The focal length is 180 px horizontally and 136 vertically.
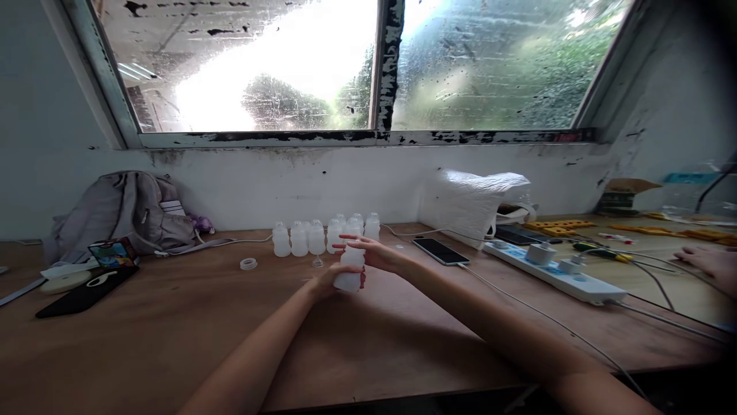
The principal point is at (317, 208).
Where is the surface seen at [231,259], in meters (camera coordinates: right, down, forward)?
(-0.255, 0.200, 0.538)

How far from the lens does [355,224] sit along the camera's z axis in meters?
0.549

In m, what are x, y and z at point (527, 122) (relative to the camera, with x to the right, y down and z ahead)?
(0.875, -0.475, 0.766)

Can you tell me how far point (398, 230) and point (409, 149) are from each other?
412mm

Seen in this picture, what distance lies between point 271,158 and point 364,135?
0.369m

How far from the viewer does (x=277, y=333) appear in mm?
268

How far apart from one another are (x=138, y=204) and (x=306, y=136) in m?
0.648

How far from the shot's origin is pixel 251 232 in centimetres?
74.9

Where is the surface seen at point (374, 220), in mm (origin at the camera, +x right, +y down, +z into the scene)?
(181, 50, 583)

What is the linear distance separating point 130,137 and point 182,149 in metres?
0.181

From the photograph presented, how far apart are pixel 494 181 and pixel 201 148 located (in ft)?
3.051

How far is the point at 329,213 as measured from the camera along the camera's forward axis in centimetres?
77.1

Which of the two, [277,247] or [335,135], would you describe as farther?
[335,135]

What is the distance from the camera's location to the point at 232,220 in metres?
0.777

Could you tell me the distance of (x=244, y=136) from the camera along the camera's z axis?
66.8cm

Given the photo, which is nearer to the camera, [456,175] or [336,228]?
[336,228]

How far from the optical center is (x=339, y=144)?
0.692 meters

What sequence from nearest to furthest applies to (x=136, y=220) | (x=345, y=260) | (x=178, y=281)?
1. (x=345, y=260)
2. (x=178, y=281)
3. (x=136, y=220)

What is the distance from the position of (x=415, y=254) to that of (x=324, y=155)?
523 millimetres

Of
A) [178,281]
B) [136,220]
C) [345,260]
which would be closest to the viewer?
[345,260]

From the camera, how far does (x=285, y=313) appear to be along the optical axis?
0.285 m

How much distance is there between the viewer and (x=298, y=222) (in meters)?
0.519
